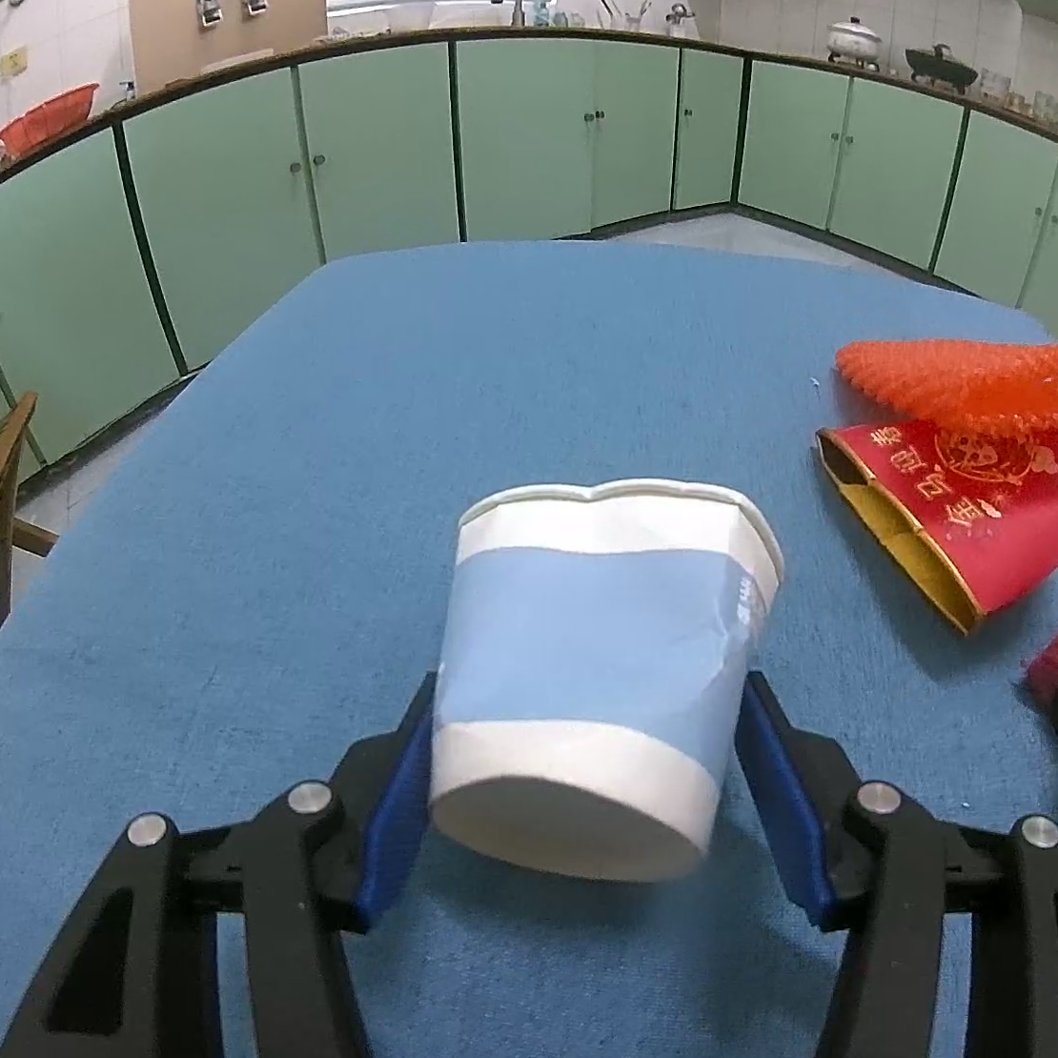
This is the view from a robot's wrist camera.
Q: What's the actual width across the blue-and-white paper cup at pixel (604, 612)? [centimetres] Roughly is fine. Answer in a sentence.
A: Side to side, the width of the blue-and-white paper cup at pixel (604, 612) is about 5 cm.
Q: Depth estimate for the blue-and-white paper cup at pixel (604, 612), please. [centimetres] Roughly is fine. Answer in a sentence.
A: Relative to the camera, the blue-and-white paper cup at pixel (604, 612) sits at a depth of 10 cm.
